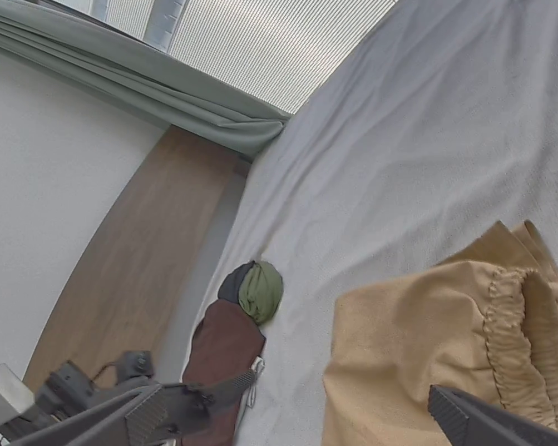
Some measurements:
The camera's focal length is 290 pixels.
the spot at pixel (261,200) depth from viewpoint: 962 mm
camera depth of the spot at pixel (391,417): 188 mm
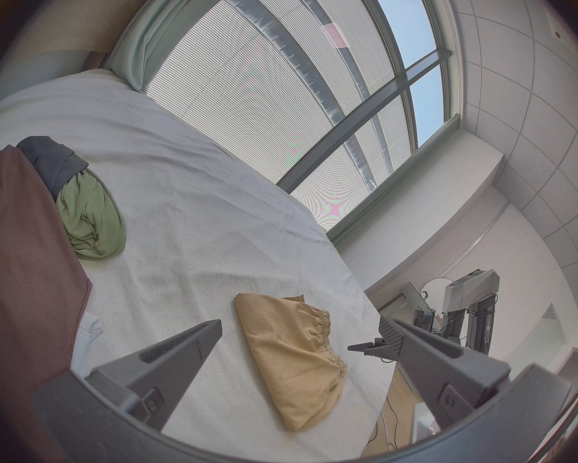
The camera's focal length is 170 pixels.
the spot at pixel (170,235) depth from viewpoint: 279 mm
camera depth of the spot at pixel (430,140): 1653 mm
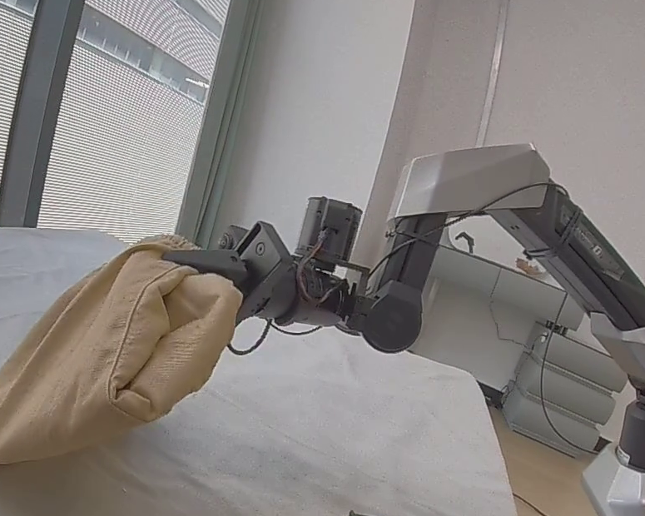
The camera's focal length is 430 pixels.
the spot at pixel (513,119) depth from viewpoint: 2810 mm
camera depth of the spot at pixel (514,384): 2572 mm
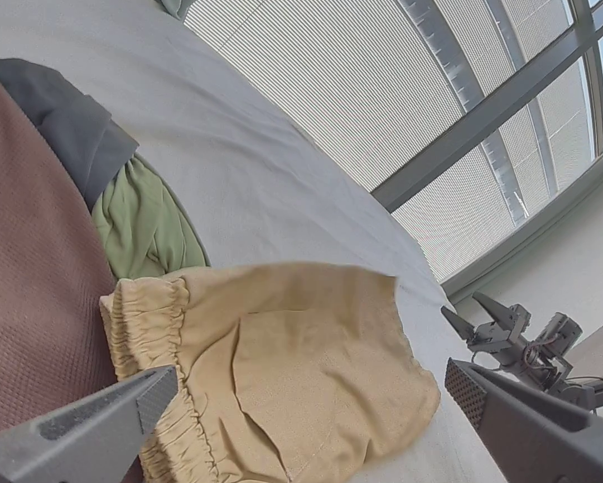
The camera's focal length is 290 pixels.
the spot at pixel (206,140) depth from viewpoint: 411 mm
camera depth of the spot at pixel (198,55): 665 mm
